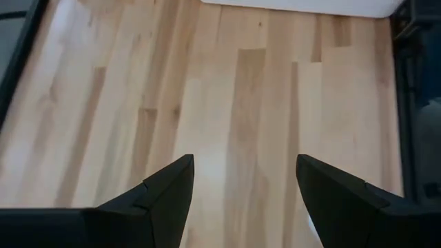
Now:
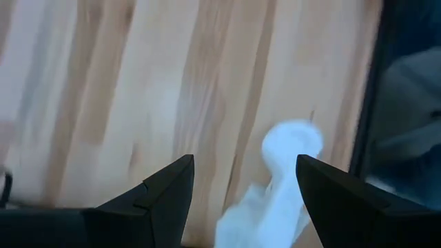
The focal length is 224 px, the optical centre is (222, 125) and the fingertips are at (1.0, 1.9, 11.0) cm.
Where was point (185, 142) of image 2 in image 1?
[235, 221]
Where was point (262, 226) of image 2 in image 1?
out of view
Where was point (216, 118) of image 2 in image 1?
[261, 196]
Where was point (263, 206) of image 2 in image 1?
out of view
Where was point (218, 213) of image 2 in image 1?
out of view
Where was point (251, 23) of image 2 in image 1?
[279, 105]
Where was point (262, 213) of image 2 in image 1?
out of view
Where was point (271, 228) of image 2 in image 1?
out of view
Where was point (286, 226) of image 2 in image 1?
out of view
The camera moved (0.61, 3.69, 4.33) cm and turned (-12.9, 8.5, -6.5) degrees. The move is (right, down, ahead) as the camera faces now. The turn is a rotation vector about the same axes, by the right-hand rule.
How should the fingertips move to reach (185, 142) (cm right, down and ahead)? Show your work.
Match in image 1: (235, 221)
Lens distortion: small
With the camera's turn undone = (235, 221) rotated by (12.9, -8.5, 6.5) degrees = (194, 165)
Shift in y = 165 - 142 = 23 px
Pixels from centre = 165 - 125 = 40 px
Depth = (focal length · move down - pixels from centre · move ahead) / shift = (224 · 3.69 - 40 · 4.33) / 23 = (826.56 - 173.2) / 23 = 653.36 / 23 = 28.4 cm
Right of the camera = (x - centre x) · depth / focal length = (185 - 222) · 28.4 / 224 = -4.7 cm
Down from the camera = (y - centre y) · depth / focal length = (142 - 125) · 28.4 / 224 = 2.2 cm
From the fingertips = (right, down, depth) - fingertips = (-4.7, 2.2, 28.4) - (1.0, 1.9, 11.0) = (-5.7, 0.3, 17.4) cm
Would closing now pinch that exact spot? no
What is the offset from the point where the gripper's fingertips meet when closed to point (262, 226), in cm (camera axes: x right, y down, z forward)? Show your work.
Match in image 1: out of view, so can't triangulate
Depth by eye ≈ 22.6 cm
Right of the camera = (x - centre x) · depth / focal length = (262 - 222) · 22.6 / 224 = 4.0 cm
Down from the camera = (y - centre y) · depth / focal length = (226 - 125) · 22.6 / 224 = 10.2 cm
From the fingertips = (right, down, depth) - fingertips = (4.0, 10.2, 22.6) - (1.0, 1.9, 11.0) = (3.0, 8.3, 11.6) cm
Would closing now pinch that exact spot? no
